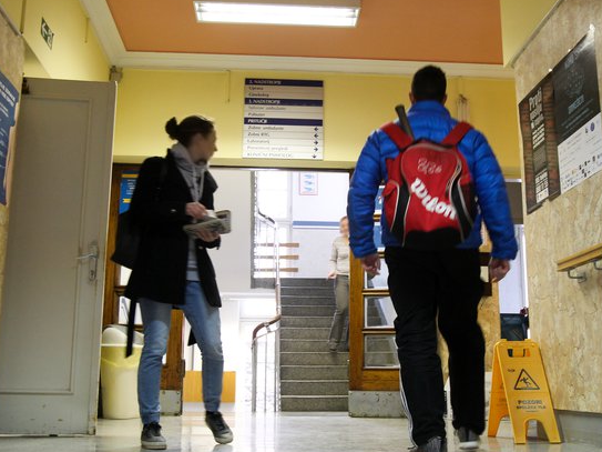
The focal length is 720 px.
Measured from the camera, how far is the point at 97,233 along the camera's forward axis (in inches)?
166

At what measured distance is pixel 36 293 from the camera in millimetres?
4144

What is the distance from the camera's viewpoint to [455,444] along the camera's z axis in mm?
3344

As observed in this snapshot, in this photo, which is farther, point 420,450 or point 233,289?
point 233,289

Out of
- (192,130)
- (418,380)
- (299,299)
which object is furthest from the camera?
(299,299)

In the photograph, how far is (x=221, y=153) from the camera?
248 inches

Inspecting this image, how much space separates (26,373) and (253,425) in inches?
58.6

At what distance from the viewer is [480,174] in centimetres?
270

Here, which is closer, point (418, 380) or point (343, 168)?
point (418, 380)

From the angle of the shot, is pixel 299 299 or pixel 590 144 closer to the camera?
pixel 590 144

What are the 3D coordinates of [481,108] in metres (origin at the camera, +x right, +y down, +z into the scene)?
(1.64, -1.07, 6.61)

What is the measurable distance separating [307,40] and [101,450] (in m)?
4.08

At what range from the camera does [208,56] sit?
6385 millimetres

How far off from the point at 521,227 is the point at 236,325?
550cm

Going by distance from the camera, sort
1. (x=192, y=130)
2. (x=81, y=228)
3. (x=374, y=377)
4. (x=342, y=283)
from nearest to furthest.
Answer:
(x=192, y=130)
(x=81, y=228)
(x=374, y=377)
(x=342, y=283)

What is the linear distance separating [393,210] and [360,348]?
12.3 feet

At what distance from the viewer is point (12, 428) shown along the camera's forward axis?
13.0 feet

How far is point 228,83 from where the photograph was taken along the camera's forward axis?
21.2ft

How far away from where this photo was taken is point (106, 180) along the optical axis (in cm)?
427

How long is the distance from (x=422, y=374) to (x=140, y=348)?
140 inches

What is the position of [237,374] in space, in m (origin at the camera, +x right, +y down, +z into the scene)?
(-1.17, 2.74, 13.33)

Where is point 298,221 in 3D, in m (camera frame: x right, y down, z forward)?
(-0.04, -0.08, 12.69)

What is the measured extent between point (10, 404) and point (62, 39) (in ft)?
8.25
